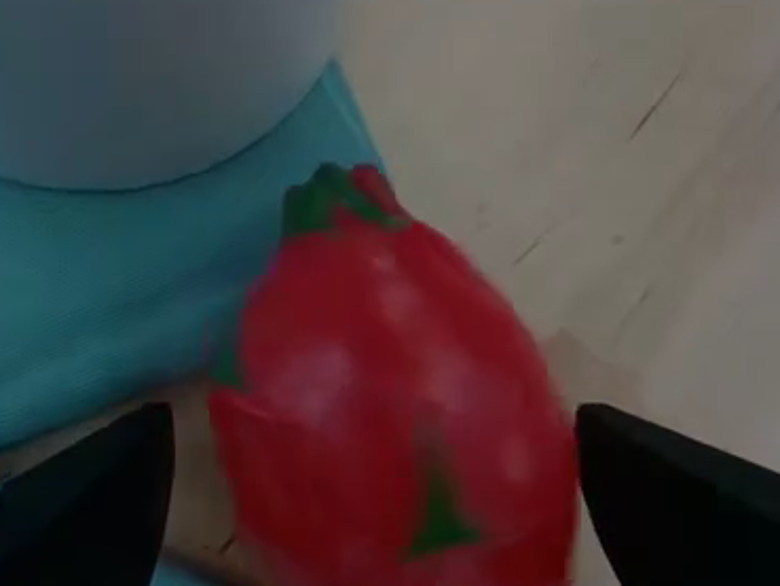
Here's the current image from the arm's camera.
In this image, how far are the gripper's fingertips from the red toy fruit at (398, 464), in meters? Round it. Number only. 0.03
